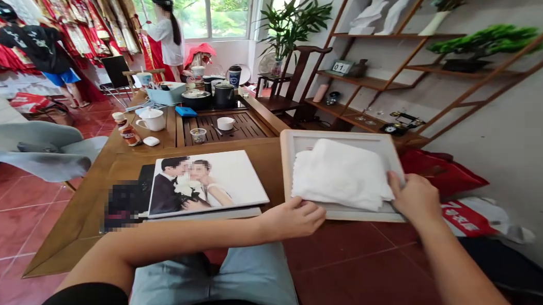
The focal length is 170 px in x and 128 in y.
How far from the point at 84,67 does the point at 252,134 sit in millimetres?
3429

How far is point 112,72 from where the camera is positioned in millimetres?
1643

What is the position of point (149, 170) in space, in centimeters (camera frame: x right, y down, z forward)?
(-33.0, 6.8, 38.1)

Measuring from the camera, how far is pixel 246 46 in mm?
2993

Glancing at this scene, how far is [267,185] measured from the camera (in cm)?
46.3

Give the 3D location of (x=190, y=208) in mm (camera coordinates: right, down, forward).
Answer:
(-163, 155, 310)

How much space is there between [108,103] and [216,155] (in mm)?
3575

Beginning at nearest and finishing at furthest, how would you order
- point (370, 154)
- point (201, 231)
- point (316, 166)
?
1. point (201, 231)
2. point (316, 166)
3. point (370, 154)

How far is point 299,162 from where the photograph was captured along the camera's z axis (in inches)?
15.63

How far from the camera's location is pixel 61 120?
1.389 m

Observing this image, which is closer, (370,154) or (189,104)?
(370,154)

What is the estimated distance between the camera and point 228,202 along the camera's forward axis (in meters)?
0.339

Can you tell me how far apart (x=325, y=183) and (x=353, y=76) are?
5.335ft

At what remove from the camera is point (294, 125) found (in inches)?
86.09

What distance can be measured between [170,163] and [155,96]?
2.366 ft

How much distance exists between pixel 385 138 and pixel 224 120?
21.26 inches

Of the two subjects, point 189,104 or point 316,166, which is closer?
point 316,166

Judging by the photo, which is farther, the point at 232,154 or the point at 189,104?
the point at 189,104

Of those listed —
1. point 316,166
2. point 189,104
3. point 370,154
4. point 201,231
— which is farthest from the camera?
point 189,104

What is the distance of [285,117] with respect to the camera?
2.314 m

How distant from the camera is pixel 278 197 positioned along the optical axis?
44.1cm

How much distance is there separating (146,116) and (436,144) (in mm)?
1976

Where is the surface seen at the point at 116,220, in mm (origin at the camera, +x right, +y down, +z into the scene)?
(-338, 207, 283)
